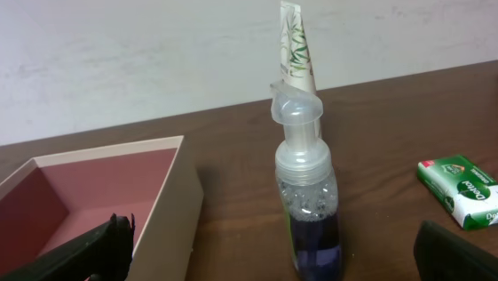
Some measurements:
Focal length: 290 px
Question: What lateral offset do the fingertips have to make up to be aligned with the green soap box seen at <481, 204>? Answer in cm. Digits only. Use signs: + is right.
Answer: 19.8

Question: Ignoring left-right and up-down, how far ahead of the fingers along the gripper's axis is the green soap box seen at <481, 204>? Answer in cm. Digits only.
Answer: 15.1

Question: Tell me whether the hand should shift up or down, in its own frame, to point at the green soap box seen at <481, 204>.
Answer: down

